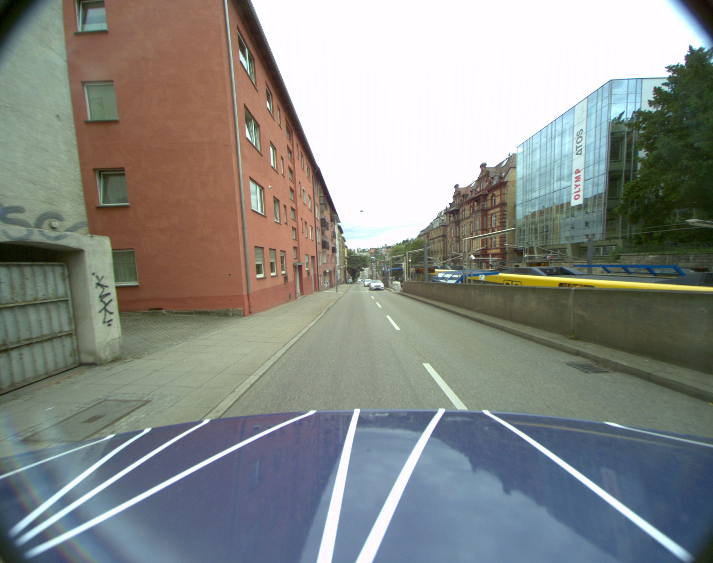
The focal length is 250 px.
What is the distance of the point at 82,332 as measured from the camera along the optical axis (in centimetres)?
394

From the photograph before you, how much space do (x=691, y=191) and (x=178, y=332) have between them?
31.1 m

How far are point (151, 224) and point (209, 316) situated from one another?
3886mm

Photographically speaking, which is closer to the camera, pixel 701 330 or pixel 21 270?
pixel 701 330

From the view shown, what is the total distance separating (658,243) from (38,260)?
36787 mm

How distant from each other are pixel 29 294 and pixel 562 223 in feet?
135

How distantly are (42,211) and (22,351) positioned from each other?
195 cm

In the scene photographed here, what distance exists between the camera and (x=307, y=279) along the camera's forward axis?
21288mm

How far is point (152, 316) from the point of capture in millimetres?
9217

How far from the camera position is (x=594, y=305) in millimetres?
4646

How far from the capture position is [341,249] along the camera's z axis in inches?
2739

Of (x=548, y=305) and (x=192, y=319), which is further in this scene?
(x=192, y=319)

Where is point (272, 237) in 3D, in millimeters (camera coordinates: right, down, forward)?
(-4429, -2426, 12954)

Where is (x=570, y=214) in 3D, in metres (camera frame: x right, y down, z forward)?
(24.09, -7.95, 28.40)

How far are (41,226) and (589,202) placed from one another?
121ft

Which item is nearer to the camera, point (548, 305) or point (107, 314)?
point (107, 314)

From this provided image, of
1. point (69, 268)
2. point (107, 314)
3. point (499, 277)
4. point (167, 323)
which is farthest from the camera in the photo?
point (499, 277)

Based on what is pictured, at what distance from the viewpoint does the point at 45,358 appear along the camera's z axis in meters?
3.67

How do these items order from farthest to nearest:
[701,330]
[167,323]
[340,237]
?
[340,237] → [167,323] → [701,330]

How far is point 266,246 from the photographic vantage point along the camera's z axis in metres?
12.0

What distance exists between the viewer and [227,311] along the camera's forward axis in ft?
30.7

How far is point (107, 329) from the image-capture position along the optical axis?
427 centimetres

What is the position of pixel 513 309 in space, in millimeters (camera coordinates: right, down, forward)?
(4426, 714, 7098)
